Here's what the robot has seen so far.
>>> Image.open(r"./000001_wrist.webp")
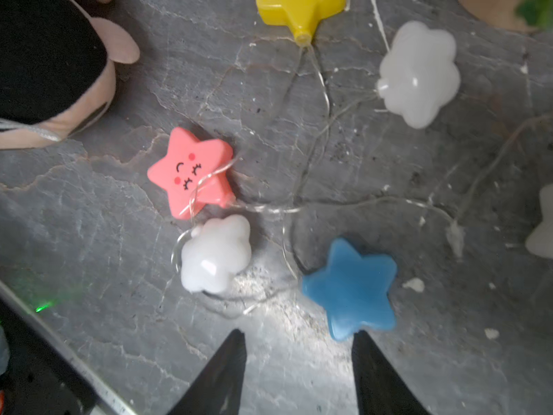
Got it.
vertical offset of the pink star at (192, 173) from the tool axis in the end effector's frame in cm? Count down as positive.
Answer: -3.9
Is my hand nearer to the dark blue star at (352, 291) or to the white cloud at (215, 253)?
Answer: dark blue star
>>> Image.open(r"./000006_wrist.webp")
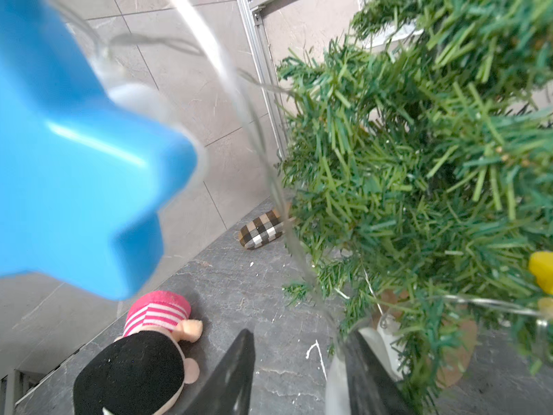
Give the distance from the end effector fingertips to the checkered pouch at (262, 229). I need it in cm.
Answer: 39.8
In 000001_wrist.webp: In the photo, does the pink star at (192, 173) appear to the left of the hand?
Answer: Yes
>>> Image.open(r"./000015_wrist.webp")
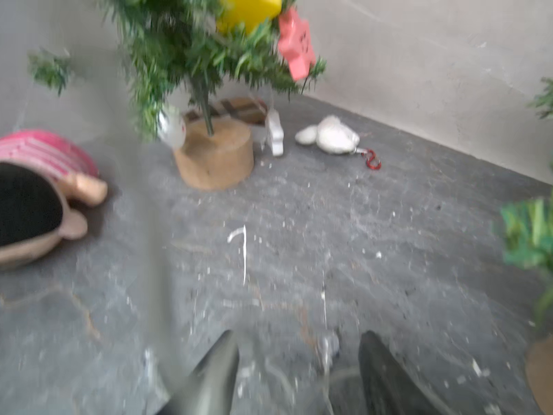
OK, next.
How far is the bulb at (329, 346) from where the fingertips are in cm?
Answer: 10.7
